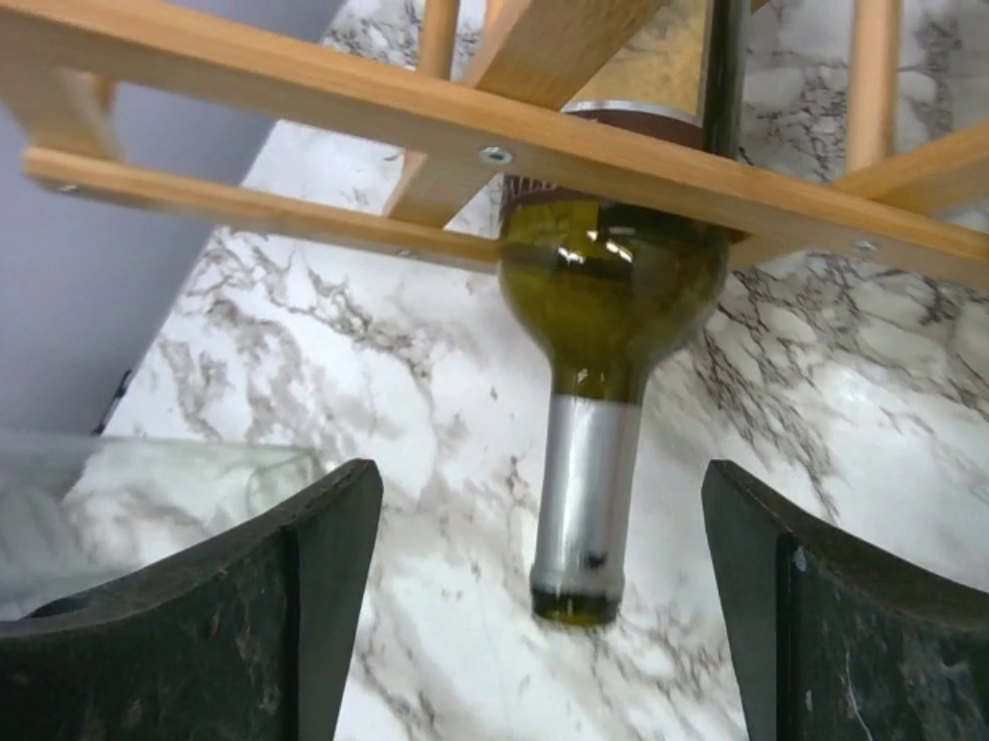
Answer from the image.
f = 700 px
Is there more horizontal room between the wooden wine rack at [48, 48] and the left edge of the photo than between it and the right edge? No.
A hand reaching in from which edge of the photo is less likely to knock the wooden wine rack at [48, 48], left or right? Right.
